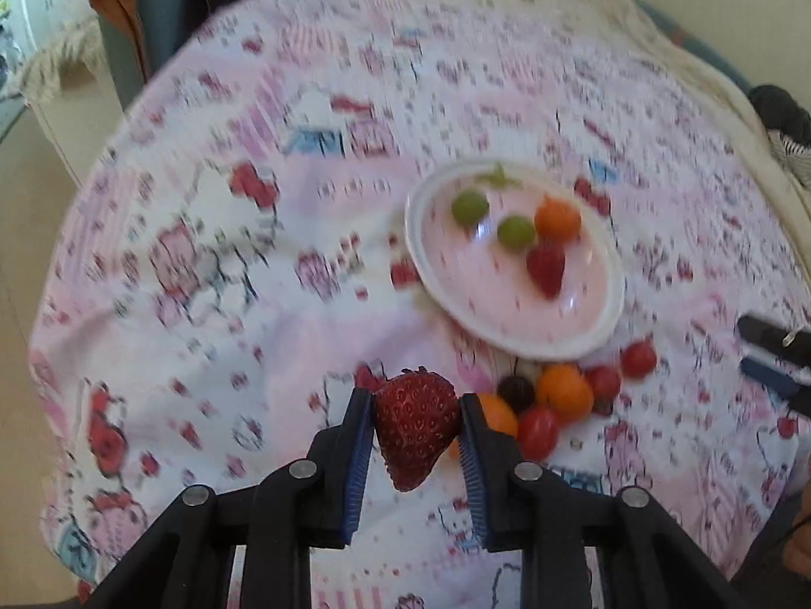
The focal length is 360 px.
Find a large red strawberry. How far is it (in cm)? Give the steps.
Pixel: (416, 409)
Opposite edges: (378, 437), (460, 417)
Span in the image = √((460 − 378)² + (437 − 417)²) = 84 px
Real span ≈ 2.6 cm
Depth = focal length × real span / span in the image = 360 × 2.6 / 84 = 11.1 cm
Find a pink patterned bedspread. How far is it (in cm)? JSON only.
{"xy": [234, 277], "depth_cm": 22.6}
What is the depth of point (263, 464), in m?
0.175
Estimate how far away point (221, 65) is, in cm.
27.8
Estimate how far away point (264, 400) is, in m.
0.187
